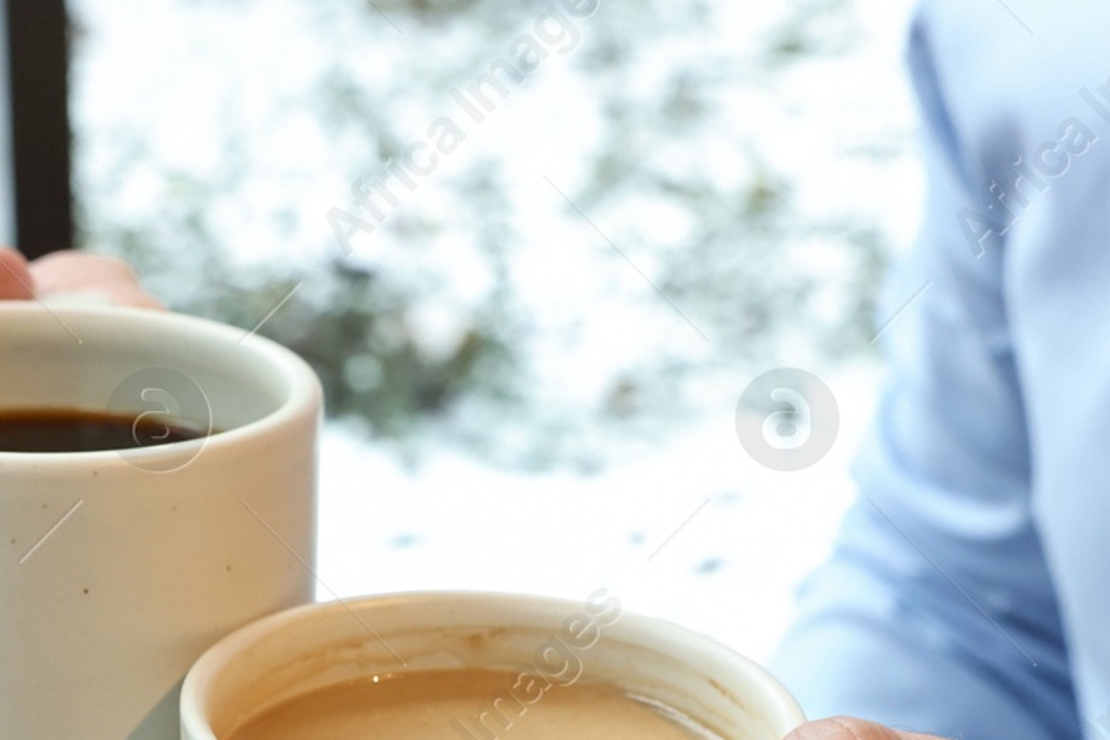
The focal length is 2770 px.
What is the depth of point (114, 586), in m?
0.39
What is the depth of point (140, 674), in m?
0.39
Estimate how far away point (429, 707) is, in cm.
40.7
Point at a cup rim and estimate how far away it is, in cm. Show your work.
Position in the image: (481, 614)
Endpoints: (178, 710), (792, 695)
Size in the image = √((792 − 178)² + (710 − 695)²) = 614 px
Real size ≈ 8.6 cm
Depth = focal length × real size / size in the image = 2770 × 8.6 / 614 = 38.8 cm
